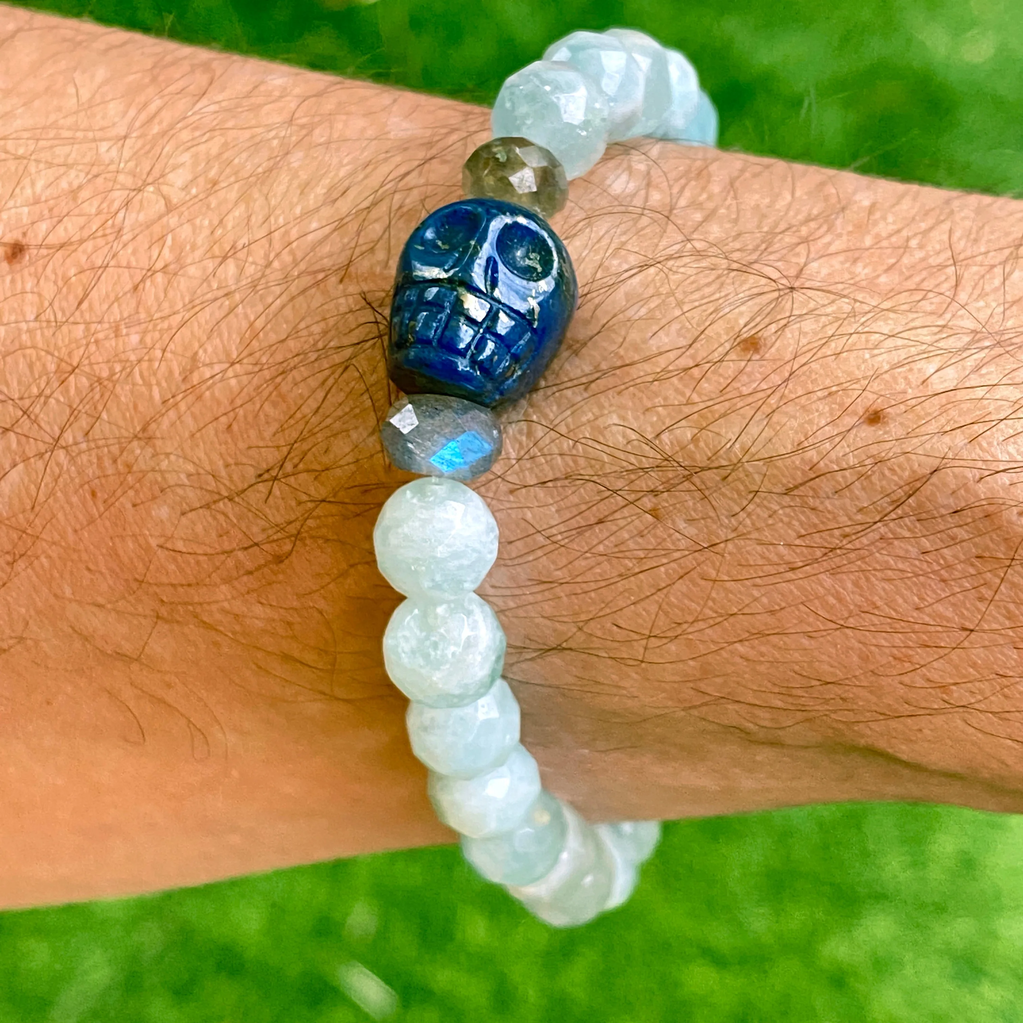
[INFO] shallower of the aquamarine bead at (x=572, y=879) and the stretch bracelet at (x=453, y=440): stretch bracelet
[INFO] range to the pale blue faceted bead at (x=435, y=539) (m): 0.12
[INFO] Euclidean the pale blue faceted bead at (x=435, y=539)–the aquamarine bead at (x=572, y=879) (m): 0.04
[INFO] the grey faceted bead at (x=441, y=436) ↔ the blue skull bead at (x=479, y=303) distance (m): 0.01
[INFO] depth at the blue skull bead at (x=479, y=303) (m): 0.12
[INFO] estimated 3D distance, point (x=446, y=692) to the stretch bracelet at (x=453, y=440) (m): 0.02
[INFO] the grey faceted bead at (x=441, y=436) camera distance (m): 0.12
